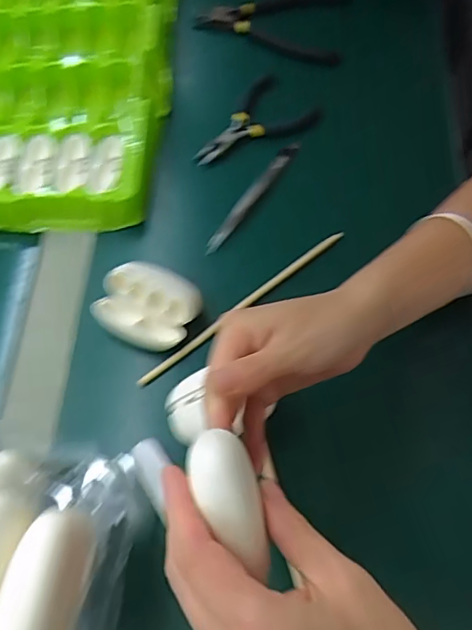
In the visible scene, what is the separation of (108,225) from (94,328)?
0.314ft

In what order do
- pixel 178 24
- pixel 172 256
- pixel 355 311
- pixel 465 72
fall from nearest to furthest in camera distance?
1. pixel 355 311
2. pixel 172 256
3. pixel 178 24
4. pixel 465 72

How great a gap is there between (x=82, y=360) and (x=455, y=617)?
30.9 centimetres

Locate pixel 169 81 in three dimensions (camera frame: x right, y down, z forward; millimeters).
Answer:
(-60, -207, 465)

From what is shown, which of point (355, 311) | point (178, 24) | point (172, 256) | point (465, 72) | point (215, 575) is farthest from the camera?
point (465, 72)

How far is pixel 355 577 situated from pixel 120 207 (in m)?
0.32

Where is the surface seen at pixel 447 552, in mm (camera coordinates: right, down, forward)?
(148, 167, 358)

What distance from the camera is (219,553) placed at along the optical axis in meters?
0.18

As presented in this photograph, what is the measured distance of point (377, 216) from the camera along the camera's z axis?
18.39 inches

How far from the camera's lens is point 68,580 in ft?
0.76

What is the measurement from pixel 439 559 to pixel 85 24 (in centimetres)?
56.7

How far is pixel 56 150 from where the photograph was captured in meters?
0.43

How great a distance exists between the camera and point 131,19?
0.54m

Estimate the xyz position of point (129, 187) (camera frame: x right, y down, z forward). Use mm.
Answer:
(-83, -98, 401)

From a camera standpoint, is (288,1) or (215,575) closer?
(215,575)

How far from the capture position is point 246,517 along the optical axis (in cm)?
19.4

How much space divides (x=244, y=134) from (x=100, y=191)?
0.14 m

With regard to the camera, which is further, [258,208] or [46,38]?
[46,38]

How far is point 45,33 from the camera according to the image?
53.3 centimetres

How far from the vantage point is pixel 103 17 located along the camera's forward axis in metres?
0.51

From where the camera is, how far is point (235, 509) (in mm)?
193

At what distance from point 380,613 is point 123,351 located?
0.25m
